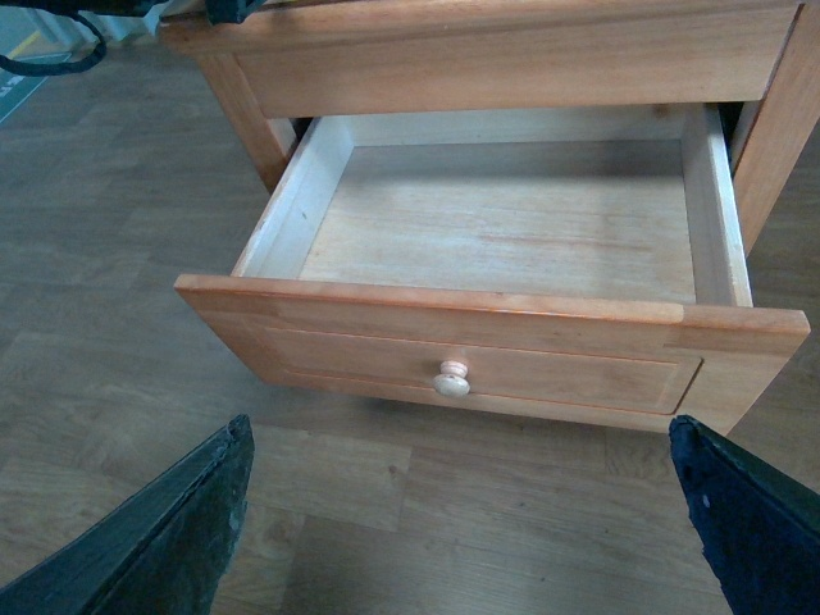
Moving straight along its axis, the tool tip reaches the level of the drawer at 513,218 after 0.363 m.
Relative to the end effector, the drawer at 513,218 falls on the right.
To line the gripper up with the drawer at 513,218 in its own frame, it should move 0.082 m to the right and 0.085 m down.
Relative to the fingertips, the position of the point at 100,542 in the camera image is lower.
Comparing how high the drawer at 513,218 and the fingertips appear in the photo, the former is higher.
